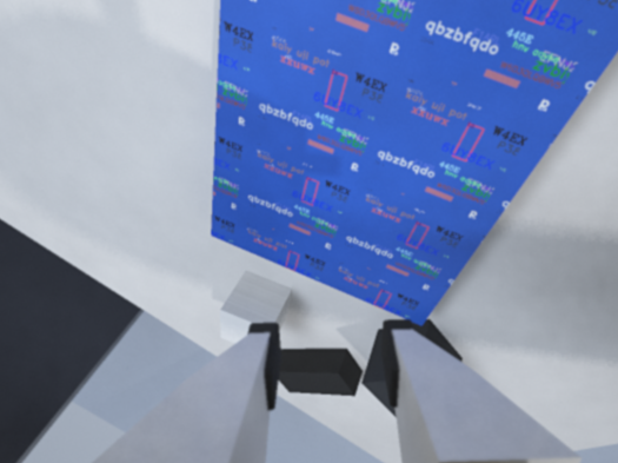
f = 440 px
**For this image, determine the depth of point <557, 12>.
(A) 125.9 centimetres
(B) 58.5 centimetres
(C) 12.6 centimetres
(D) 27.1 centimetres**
C

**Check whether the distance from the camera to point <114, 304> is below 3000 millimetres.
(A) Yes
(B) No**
A

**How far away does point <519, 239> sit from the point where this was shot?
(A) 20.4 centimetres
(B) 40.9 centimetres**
A

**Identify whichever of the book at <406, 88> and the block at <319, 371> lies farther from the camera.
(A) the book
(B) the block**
B

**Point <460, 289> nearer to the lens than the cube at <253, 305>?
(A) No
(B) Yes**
B

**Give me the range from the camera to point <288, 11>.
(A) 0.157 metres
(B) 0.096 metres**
A

